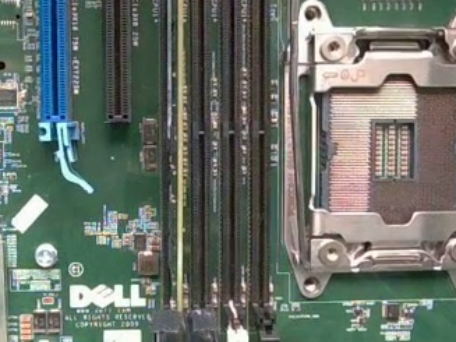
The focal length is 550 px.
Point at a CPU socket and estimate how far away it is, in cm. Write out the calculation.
Position in the image: (392, 108)
Edges: (389, 27), (392, 271)
Size in pixels = sqrt((392 - 389)**2 + (271 - 27)**2) = 244 px
Physical size ~ 8.4 cm
Distance from the camera = focal length * physical size / size in pixels = 550 * 8.4 / 244 = 18.9 cm
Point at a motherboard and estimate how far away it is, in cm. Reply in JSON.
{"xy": [180, 63], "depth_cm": 17.8}
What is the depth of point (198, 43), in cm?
18.9
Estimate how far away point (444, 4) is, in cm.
19.2
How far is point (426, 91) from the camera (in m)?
0.19
